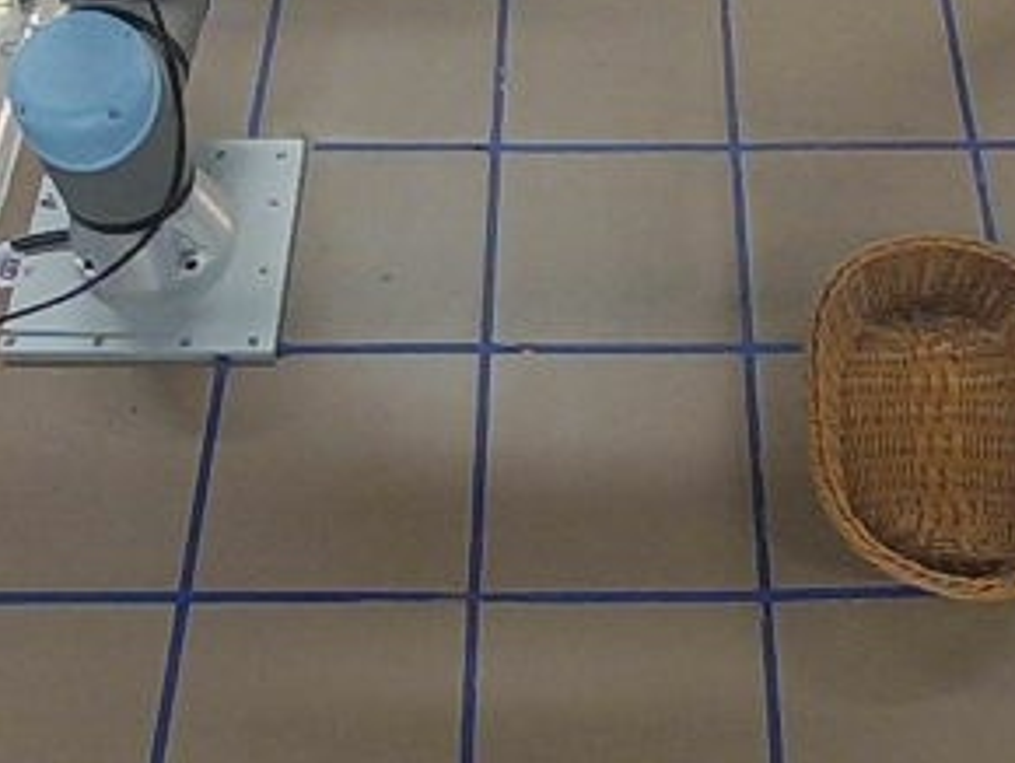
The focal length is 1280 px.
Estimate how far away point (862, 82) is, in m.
1.346
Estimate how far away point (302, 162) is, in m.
1.286
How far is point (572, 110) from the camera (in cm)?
132.5
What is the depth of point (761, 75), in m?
1.350
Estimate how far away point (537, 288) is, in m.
1.218
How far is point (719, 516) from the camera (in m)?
1.098
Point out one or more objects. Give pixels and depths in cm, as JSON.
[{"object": "woven wicker basket", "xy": [957, 383], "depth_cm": 114.1}]
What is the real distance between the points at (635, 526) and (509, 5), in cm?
63.6
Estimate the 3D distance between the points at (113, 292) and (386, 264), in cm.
24.9
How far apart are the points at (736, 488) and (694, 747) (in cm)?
22.8
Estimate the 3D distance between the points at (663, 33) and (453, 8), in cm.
23.1
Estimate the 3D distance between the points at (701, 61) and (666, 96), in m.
0.058
